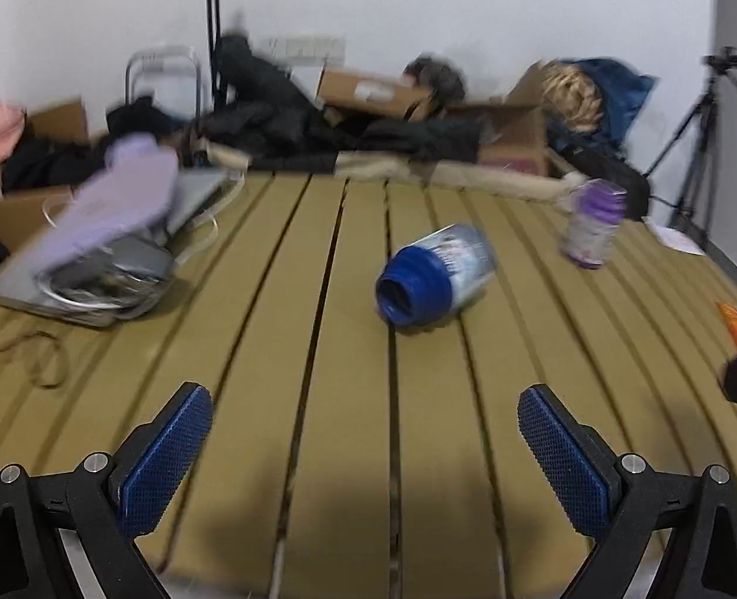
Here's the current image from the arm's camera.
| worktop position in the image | (355, 436) |
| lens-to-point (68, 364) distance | 22 cm |
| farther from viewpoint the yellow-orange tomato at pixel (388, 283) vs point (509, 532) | no yellow-orange tomato in view |
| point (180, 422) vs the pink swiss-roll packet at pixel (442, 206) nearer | not visible |
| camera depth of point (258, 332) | 27 cm |
